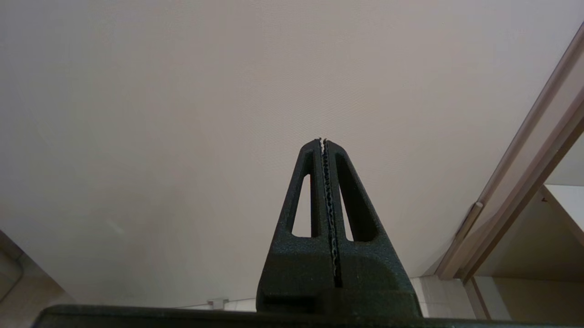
Prompt: For the log: distance between the surface at (355, 97) and the surface at (554, 216) (cm)? Say it as you would aloud.
Response: Fifty-two centimetres.

Prompt: What distance is the surface at (355, 97) from the camera at (cm)? Say it as you would aloud.
Response: Forty-one centimetres.

Prompt: Could you check which is nearer to the camera, the surface at (122, 218) or the surface at (194, 121)?
Response: The surface at (194, 121).

Prompt: What distance is the surface at (250, 178) from the camera at (cm)? Say it as you would aloud.
Response: Forty-nine centimetres.

Prompt: Depth reading at the surface at (554, 216) (cm)? Say it as you would aloud.
Response: Fifty-nine centimetres.

Prompt: Where along the depth axis is the surface at (173, 117), counting from the camera (cm)? Say it as you would aloud.
Response: Forty-one centimetres.

Prompt: What's the camera depth reading for the surface at (67, 52) (cm)? Say it as you would aloud.
Response: Thirty-four centimetres.

